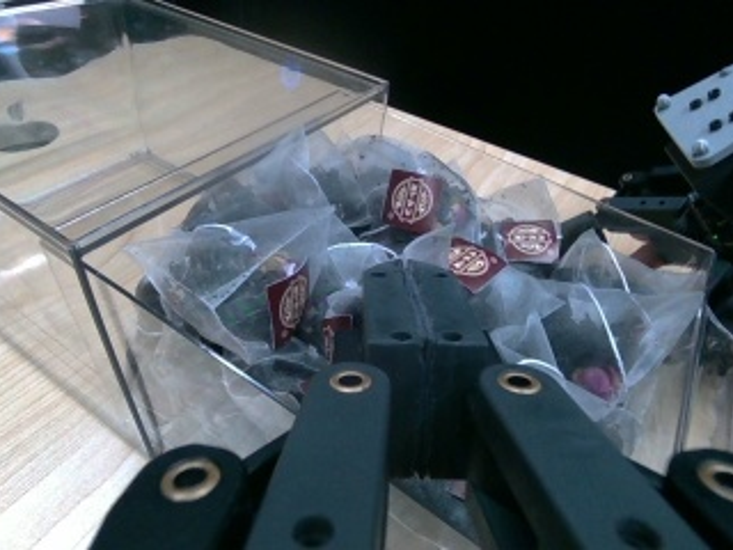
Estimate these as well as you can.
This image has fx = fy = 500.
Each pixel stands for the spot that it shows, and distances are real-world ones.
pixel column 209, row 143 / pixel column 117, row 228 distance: 7.4in.
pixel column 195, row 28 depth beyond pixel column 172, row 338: 5.5in.
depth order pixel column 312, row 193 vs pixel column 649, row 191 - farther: Pixel column 649, row 191.
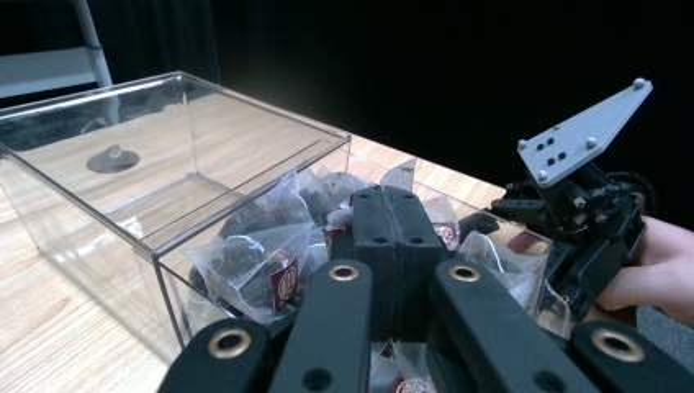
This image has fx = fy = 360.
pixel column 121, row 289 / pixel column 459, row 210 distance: 7.9in.
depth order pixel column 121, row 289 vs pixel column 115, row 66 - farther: Pixel column 115, row 66.
